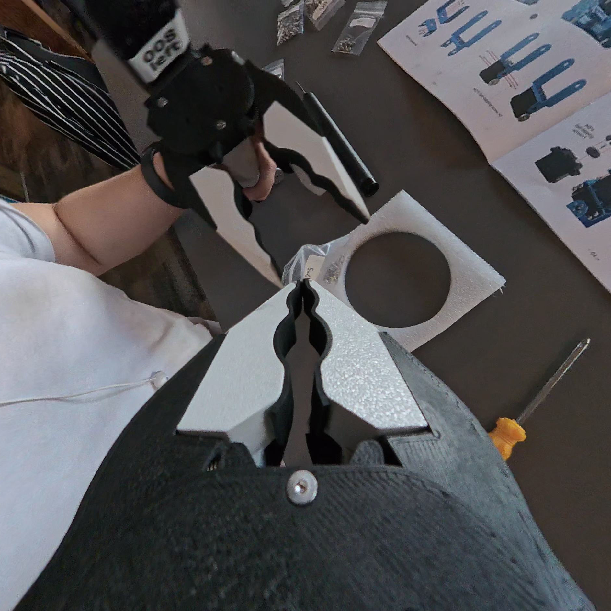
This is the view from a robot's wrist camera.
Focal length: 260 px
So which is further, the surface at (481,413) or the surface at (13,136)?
The surface at (13,136).

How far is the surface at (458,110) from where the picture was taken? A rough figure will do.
About 24 cm.

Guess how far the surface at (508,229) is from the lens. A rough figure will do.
About 21 cm.

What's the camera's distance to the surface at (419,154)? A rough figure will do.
About 25 cm.

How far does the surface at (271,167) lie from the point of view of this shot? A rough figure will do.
About 23 cm.

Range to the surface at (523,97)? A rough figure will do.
About 22 cm.

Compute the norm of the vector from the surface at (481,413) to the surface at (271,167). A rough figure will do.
About 26 cm.

